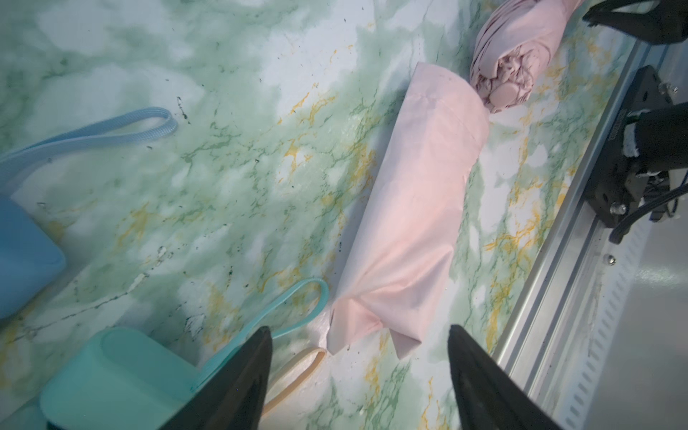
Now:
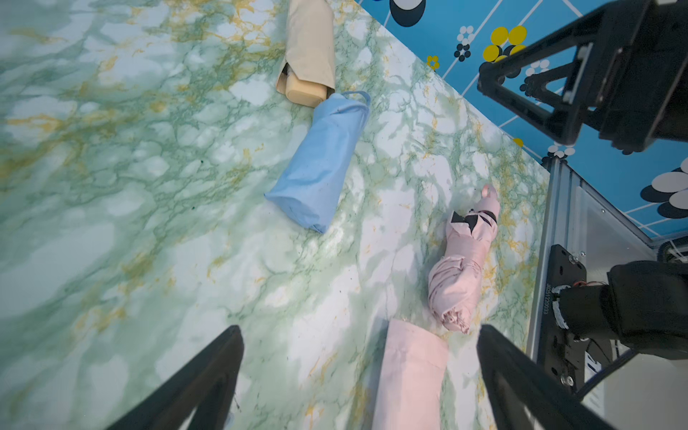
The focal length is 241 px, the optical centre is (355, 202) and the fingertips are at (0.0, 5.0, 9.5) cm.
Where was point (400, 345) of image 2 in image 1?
[429, 92]
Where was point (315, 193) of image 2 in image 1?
out of view
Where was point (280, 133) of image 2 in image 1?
out of view
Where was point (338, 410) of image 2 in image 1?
[332, 163]
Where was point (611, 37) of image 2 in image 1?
out of view
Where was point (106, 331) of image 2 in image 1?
out of view
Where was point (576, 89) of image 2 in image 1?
out of view
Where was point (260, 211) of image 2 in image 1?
out of view
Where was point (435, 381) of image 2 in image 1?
[467, 153]
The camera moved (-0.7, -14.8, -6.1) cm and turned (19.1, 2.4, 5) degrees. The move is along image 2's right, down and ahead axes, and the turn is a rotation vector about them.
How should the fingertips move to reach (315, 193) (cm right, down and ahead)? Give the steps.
In image 1: out of view, so can't triangulate
Estimated depth ≈ 24.4 cm
Right of the camera = (x - centre x) × depth / focal length = (315 - 355) × 24.4 / 241 = -4.0 cm
Down from the camera = (y - centre y) × depth / focal length = (193 - 202) × 24.4 / 241 = -0.9 cm
Offset = (right, down, depth) - fingertips = (-4.0, -0.9, 24.4) - (0.0, 5.0, 9.5) = (-4.0, -5.9, 14.9) cm
Between the fingers? no
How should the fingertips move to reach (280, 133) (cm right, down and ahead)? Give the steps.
In image 1: out of view, so can't triangulate
Estimated depth ≈ 30.9 cm
Right of the camera ≈ -9.6 cm
Down from the camera ≈ -8.3 cm
Offset = (right, down, depth) - fingertips = (-9.6, -8.3, 30.9) - (0.0, 5.0, 9.5) = (-9.6, -13.3, 21.4) cm
Between the fingers? no
